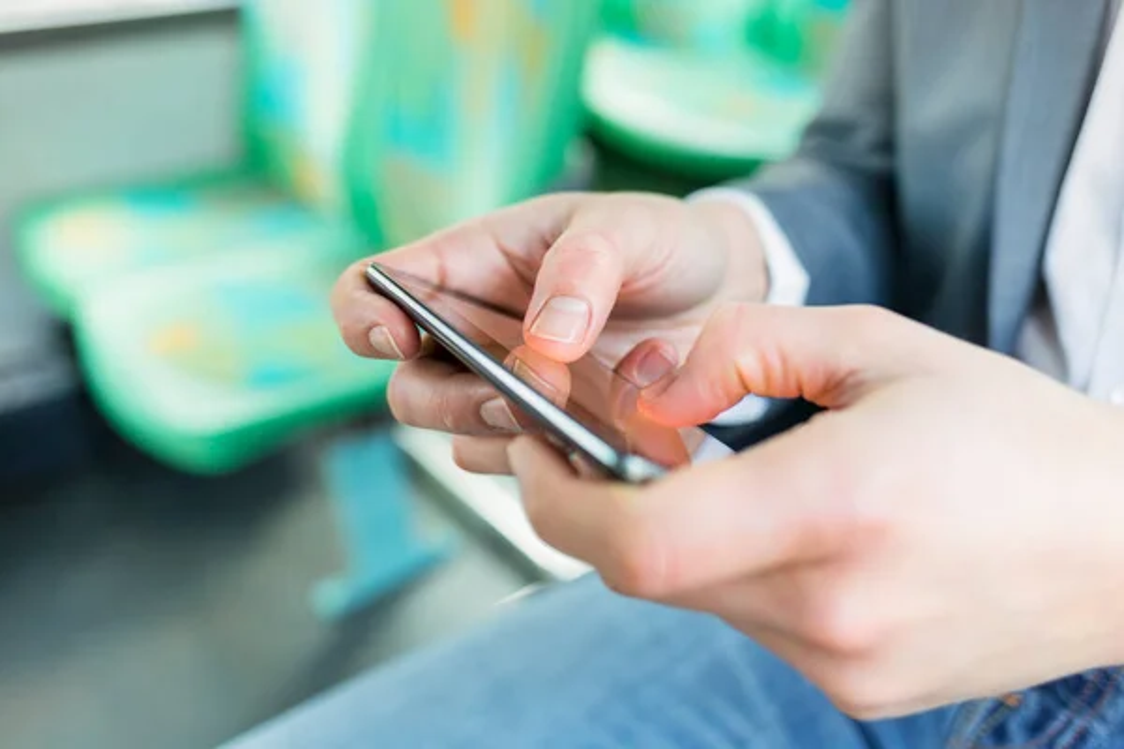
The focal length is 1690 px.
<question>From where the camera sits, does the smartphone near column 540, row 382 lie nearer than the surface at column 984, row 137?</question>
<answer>Yes.</answer>
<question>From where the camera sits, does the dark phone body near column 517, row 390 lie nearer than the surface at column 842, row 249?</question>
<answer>Yes.</answer>
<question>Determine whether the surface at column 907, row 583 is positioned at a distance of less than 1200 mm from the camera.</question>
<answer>Yes.</answer>
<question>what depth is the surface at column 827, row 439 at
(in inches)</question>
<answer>The depth is 23.3 in.</answer>
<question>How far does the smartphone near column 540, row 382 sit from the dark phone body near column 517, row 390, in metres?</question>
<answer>About 0.021 m.</answer>
